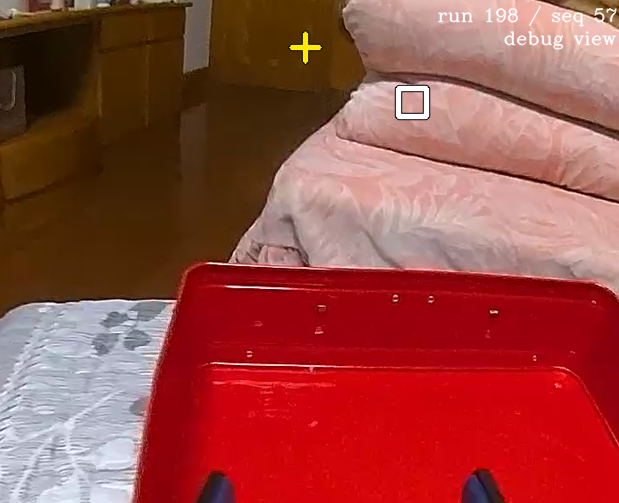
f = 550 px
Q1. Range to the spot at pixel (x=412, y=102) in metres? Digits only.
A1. 0.86

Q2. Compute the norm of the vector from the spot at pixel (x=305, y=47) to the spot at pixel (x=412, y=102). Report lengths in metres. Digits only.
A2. 3.01

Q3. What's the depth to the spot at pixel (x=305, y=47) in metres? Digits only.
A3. 3.62

